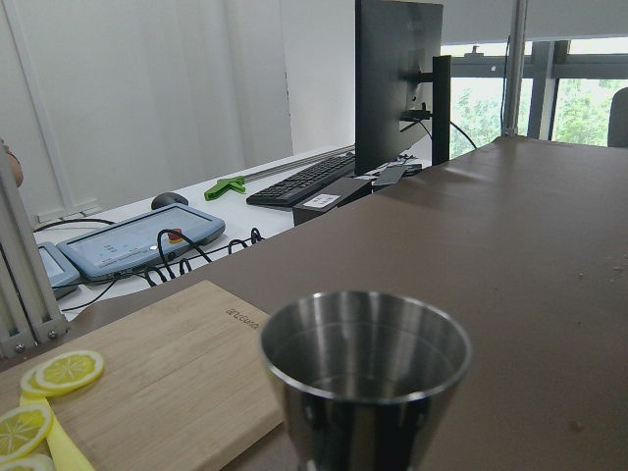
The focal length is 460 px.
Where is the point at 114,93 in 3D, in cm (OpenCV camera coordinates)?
(-103.7, -74.9, 236.3)

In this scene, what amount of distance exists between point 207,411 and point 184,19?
2.56 meters

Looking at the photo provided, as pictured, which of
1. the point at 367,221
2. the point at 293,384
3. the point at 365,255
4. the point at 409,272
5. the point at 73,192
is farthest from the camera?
the point at 73,192

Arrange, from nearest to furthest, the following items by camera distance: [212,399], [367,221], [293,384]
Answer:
1. [293,384]
2. [212,399]
3. [367,221]

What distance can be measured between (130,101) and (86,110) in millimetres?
231

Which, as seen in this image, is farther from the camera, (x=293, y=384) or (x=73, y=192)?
(x=73, y=192)

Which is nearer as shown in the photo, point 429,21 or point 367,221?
point 367,221

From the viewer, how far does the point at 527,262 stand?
0.60m

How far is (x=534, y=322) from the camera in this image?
48.4 cm

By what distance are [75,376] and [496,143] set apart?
3.628ft

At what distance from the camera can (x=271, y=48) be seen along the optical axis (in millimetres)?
2237

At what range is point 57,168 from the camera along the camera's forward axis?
88.22 inches

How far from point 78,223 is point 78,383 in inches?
32.96

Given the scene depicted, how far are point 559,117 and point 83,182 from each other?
8.309 ft

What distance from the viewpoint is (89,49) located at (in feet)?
7.33

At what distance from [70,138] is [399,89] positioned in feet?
6.24

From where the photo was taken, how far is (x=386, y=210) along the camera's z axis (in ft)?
2.65

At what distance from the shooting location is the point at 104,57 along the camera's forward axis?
229.4 cm

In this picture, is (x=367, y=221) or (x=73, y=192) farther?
(x=73, y=192)

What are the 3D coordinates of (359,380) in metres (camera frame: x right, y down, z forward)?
(0.018, 0.056, 0.179)

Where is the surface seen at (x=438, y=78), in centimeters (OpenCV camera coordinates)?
(27.2, -35.1, 100.5)

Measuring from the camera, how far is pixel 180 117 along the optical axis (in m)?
2.64

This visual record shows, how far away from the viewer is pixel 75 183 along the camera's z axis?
7.643ft
